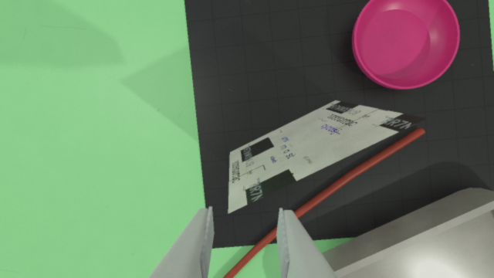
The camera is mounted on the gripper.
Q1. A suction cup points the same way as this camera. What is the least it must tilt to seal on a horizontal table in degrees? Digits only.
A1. 3

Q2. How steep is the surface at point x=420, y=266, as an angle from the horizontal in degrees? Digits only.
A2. 0

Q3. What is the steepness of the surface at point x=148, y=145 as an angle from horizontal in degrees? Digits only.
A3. 0

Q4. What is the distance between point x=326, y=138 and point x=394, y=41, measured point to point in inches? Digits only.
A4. 5.5

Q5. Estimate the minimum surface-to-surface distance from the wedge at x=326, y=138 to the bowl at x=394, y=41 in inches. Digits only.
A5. 1.2

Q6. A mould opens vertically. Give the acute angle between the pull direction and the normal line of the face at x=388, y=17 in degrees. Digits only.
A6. 0

